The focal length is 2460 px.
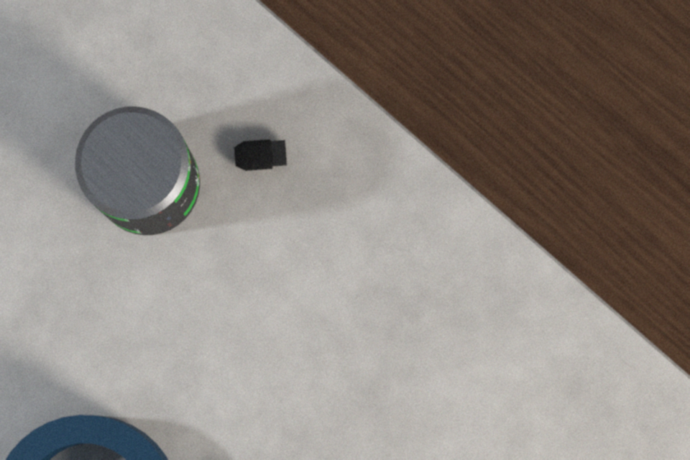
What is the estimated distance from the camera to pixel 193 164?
1.478m

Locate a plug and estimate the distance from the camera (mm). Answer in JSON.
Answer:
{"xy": [260, 154], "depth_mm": 1532}

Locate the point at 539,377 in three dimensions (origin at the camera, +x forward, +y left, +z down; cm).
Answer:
(153.4, -12.1, 9.2)

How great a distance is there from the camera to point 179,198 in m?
1.438

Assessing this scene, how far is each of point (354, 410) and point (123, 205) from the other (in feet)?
0.707

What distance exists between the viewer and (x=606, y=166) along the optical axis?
7.506 feet

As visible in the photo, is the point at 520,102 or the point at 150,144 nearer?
the point at 150,144

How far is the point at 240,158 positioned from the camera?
153.3cm

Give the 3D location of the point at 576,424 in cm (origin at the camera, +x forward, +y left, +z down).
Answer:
(153.1, -14.4, 12.1)

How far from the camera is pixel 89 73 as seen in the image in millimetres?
1550

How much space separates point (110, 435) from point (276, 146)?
0.685 ft

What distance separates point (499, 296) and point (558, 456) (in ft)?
0.348

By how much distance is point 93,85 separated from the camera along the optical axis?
5.083ft

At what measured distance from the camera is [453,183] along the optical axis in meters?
1.544

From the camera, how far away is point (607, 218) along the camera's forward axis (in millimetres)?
2284

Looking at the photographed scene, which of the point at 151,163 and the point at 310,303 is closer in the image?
the point at 151,163

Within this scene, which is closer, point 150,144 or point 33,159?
point 150,144

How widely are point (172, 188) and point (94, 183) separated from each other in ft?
0.148
